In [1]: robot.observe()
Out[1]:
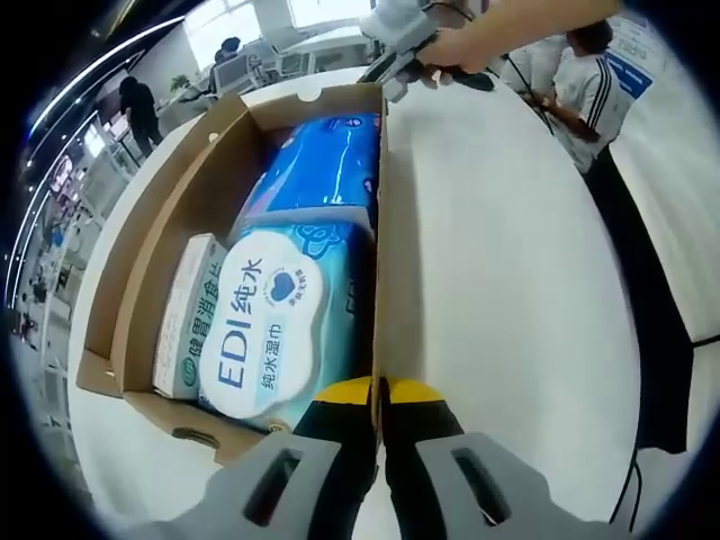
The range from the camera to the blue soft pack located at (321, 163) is 0.164 meters.
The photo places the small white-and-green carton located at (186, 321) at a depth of 0.114 meters.
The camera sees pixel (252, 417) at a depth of 0.094 meters.
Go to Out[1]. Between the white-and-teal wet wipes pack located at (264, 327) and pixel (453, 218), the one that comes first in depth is the white-and-teal wet wipes pack located at (264, 327).
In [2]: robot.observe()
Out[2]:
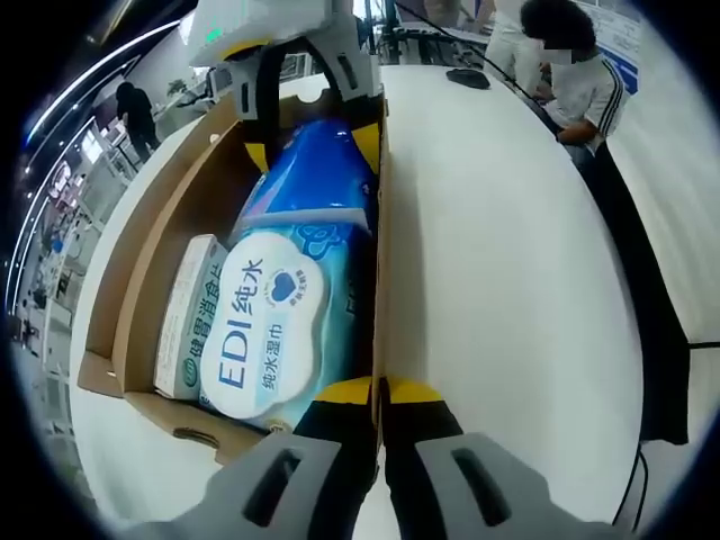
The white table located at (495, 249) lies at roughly 0.188 meters from the camera.
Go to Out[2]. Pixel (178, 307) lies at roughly 0.117 meters from the camera.
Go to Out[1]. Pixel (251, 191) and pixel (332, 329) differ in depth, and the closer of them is pixel (332, 329).
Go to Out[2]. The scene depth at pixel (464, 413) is 0.135 meters.
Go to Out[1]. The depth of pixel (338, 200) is 0.147 meters.
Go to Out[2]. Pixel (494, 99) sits 0.333 meters from the camera.
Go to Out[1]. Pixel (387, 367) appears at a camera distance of 0.157 meters.
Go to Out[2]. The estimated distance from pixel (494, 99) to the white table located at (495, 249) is 0.383 meters.
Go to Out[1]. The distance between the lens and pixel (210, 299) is 0.138 meters.
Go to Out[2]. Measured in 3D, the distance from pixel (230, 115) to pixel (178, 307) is 0.226 meters.
